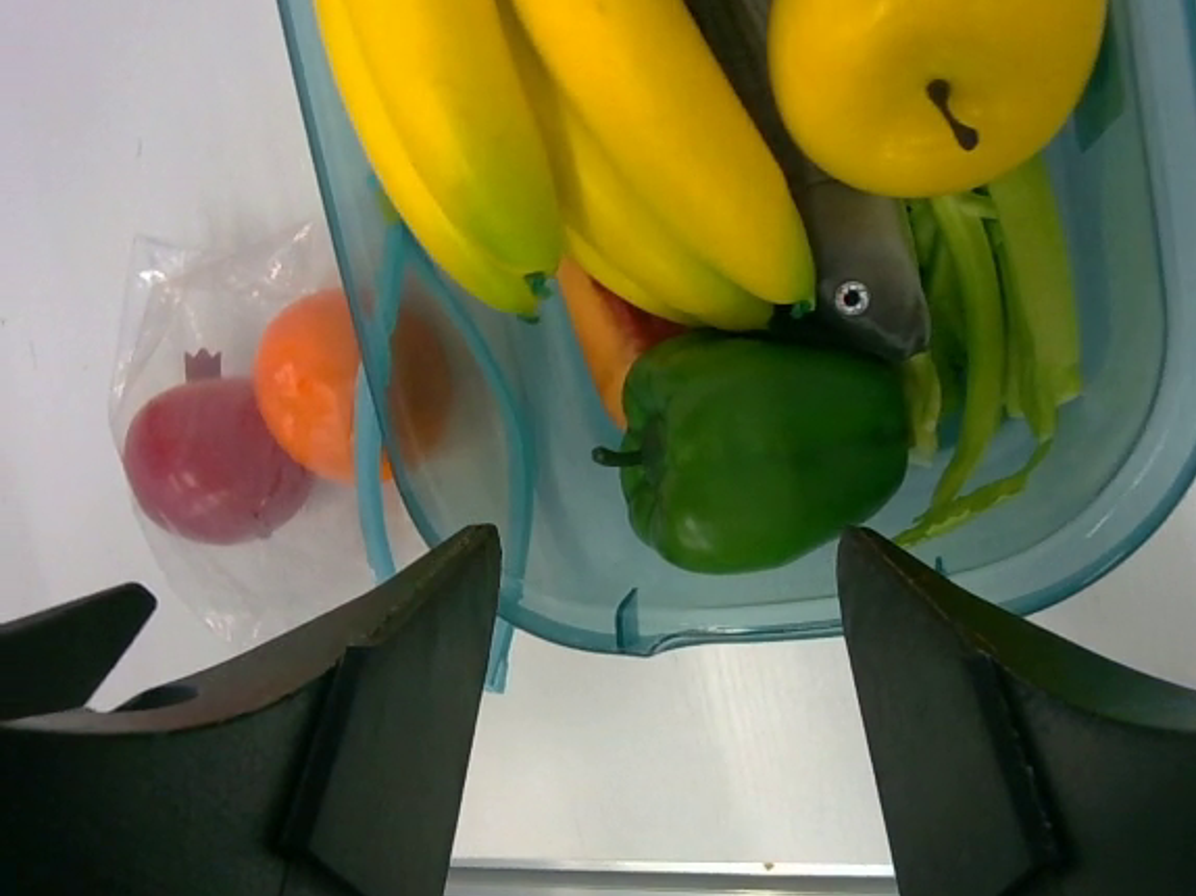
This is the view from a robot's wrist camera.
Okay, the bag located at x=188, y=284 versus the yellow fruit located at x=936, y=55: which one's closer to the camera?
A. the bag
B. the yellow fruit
B.
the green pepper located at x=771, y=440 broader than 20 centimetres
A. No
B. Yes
A.
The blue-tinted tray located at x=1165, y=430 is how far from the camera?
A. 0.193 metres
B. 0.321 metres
A.
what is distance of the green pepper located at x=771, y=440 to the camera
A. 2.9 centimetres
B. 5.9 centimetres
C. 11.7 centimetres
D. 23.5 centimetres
D.
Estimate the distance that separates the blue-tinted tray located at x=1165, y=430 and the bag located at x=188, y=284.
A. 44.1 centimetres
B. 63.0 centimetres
A.
